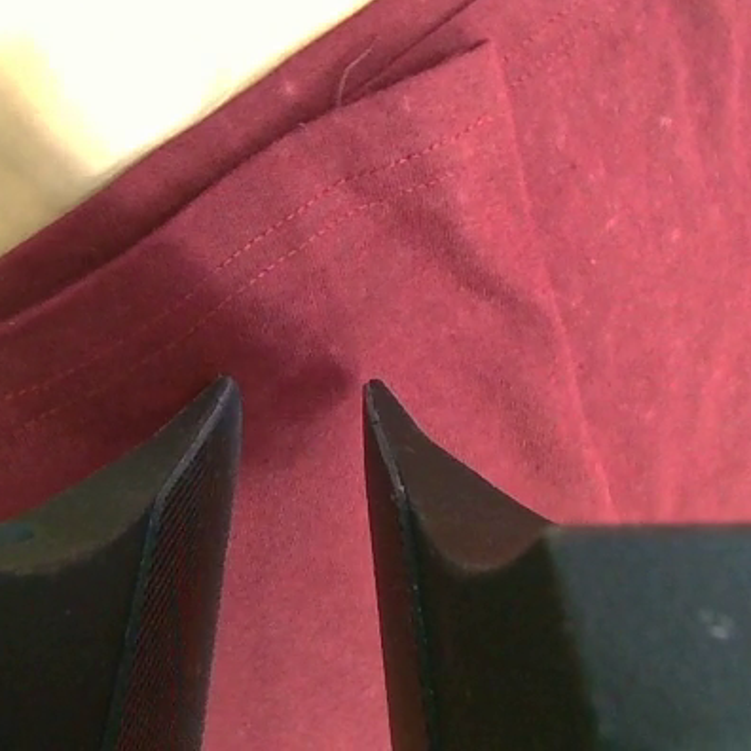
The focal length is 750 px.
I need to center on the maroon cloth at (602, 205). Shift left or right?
Right, judging by the image.

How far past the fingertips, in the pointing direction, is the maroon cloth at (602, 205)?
That'd be 51 millimeters.

